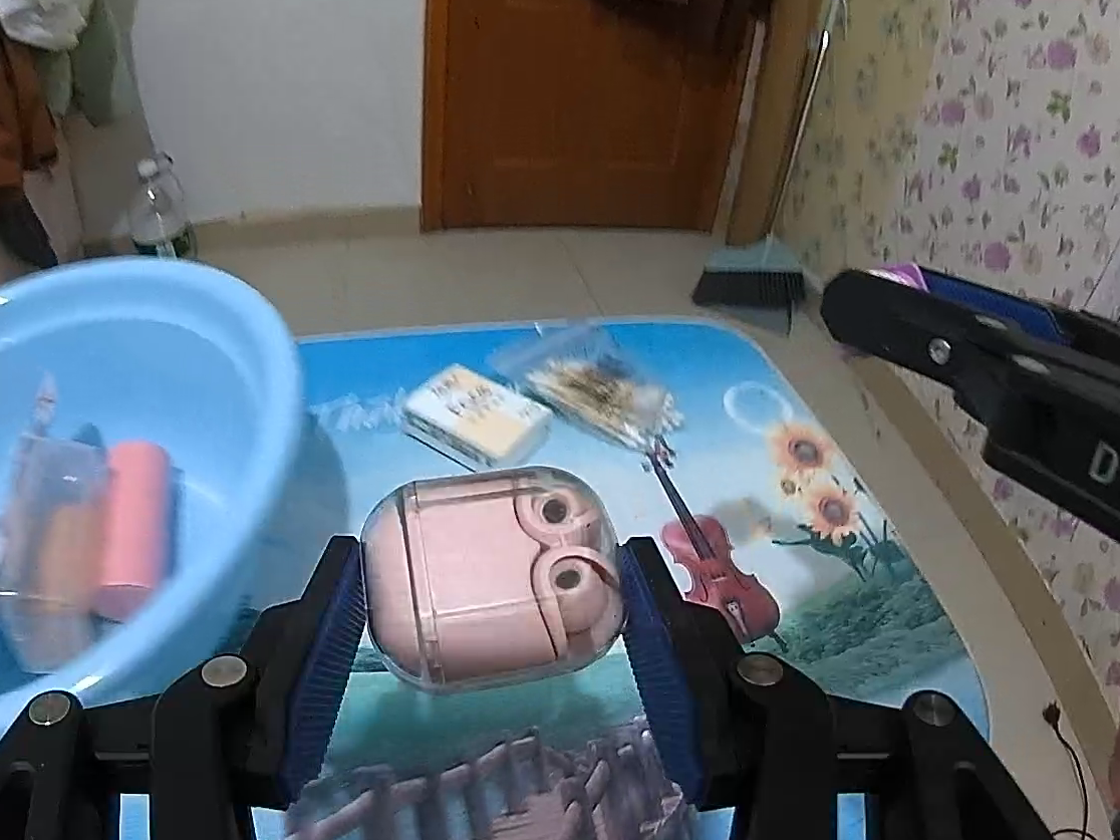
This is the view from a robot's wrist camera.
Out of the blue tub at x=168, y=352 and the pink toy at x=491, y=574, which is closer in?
The pink toy
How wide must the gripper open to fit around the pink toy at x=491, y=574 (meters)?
0.044 meters
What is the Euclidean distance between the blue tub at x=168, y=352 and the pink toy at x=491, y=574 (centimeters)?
24.6 centimeters
